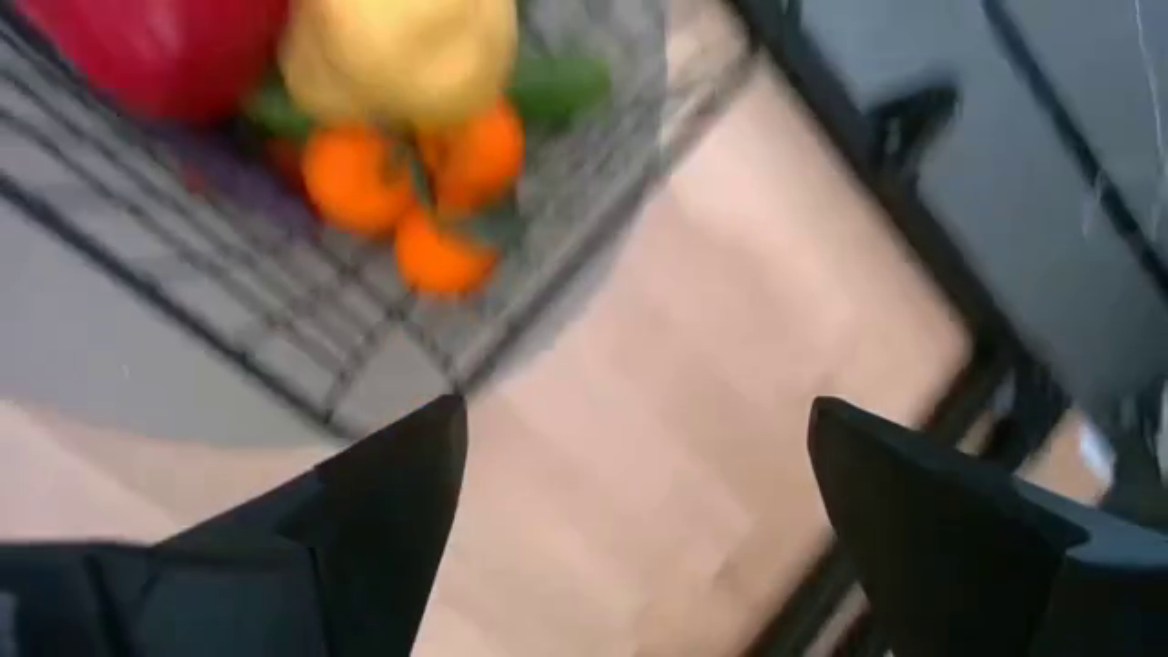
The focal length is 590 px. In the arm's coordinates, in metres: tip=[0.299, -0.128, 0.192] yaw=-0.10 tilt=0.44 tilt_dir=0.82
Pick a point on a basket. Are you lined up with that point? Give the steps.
Basket: at (281, 291)
Spot straight below the gripper: (496, 361)
Error right in the image ≈ -0.101 m
Error up in the image ≈ 0.034 m
Image right, in the arm's axes = (cos(yaw), sin(yaw)) = (cos(-0.10), sin(-0.10)) = (0.995, -0.100)
Image up, in the arm's axes = (-sin(yaw), cos(yaw)) = (0.100, 0.995)
Move = error right × image right + error up × image up = -0.101 × (0.995, -0.100) + 0.034 × (0.100, 0.995) = (-0.097, 0.044) m
New position = tip + move = (0.299, -0.128) + (-0.097, 0.044) = (0.202, -0.084) m
Distance to move = √((-0.097)² + 0.044²) = 0.107 m
Lined up (within 0.02 m)? 0.107 ≥ 0.02, so no
